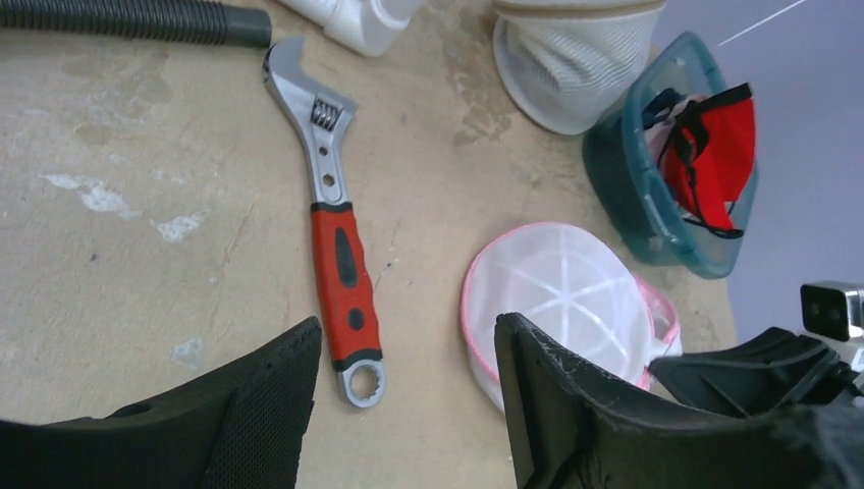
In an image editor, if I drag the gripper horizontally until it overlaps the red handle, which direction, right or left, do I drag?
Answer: left
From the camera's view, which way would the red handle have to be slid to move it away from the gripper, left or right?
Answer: left
